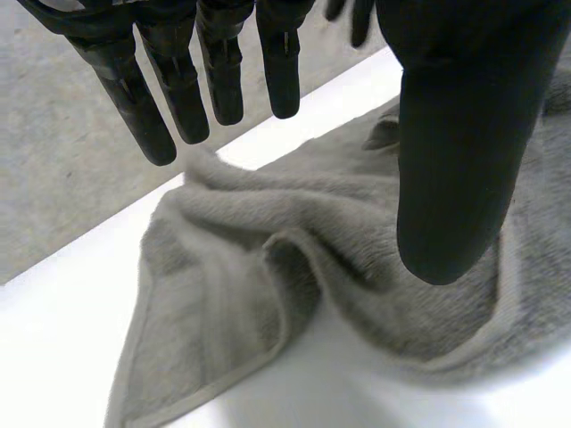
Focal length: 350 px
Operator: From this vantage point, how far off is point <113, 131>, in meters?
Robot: 0.633 m
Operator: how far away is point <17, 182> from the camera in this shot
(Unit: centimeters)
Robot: 57.7 cm
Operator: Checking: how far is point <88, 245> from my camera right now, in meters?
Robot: 0.556 m
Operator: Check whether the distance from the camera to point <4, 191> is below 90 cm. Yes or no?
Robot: Yes
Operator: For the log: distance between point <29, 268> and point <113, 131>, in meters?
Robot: 0.275 m
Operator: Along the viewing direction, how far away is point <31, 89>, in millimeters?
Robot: 562 mm
